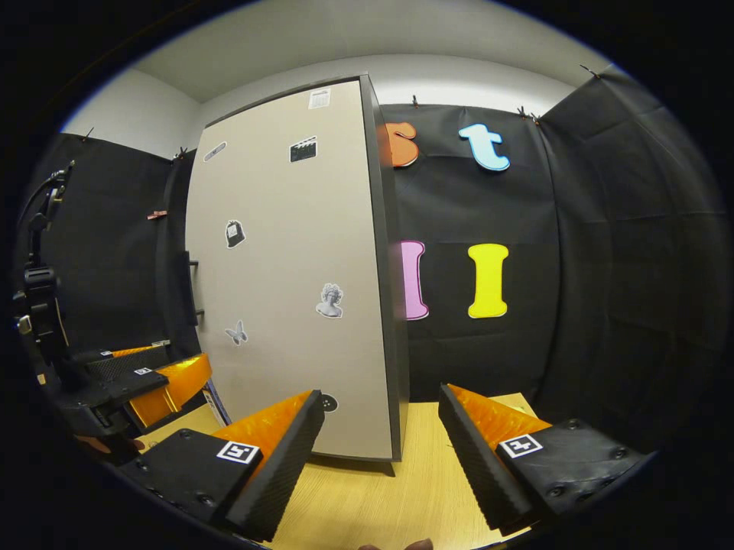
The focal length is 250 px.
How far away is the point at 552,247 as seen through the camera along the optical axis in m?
0.719

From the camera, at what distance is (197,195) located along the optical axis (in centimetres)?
36.0

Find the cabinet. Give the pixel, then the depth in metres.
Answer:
(295, 267), 0.329 metres

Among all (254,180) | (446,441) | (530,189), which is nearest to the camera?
(254,180)

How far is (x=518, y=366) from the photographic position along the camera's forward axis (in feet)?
2.555

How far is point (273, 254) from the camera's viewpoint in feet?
1.095

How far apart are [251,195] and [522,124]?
3.647ft

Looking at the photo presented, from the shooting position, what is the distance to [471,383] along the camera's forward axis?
0.825 meters

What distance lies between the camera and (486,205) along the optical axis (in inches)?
29.89

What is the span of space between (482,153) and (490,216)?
285 mm

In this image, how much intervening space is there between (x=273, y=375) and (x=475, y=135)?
1064mm

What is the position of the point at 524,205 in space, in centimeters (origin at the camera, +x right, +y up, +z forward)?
(57.4, 29.4, 73.2)

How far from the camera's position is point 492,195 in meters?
0.752

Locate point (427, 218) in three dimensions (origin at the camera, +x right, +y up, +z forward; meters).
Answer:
(0.203, 0.217, 0.794)

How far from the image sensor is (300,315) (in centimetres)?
33.5

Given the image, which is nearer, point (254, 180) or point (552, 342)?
point (254, 180)

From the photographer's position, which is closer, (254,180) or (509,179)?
(254,180)

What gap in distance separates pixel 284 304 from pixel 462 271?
2.118 ft
